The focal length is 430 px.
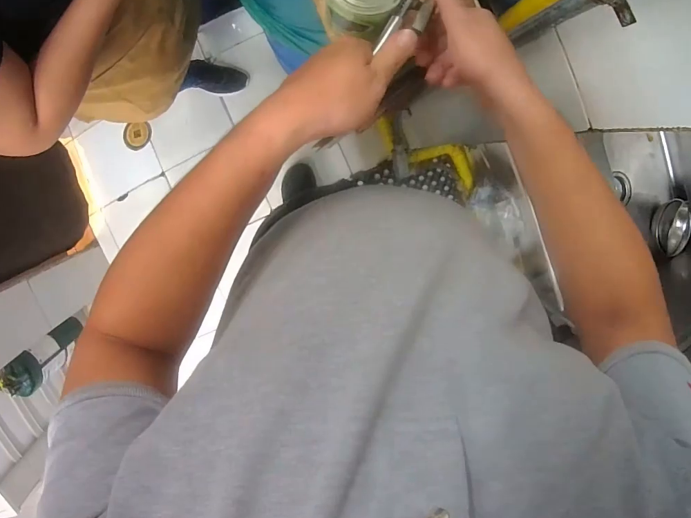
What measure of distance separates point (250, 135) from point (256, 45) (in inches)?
47.89

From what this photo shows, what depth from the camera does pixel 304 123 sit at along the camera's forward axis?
31.6cm

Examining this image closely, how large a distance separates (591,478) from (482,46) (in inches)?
13.84

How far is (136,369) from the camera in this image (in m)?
0.273

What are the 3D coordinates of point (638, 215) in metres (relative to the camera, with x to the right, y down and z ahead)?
(0.899, -0.130, 1.072)

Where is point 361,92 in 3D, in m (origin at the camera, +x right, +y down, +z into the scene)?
(0.013, -0.135, 0.325)

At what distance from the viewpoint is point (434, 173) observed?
4.763ft

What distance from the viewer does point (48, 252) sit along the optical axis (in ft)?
3.903

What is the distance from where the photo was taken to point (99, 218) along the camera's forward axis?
1377mm

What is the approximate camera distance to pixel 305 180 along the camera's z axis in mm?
1432

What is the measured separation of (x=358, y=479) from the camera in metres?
0.180

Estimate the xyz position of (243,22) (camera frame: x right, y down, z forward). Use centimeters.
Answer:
(-35.7, -82.0, 128.5)

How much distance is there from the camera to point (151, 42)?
0.544 metres

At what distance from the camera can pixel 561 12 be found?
0.301m

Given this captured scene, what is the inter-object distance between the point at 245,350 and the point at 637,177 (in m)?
1.235
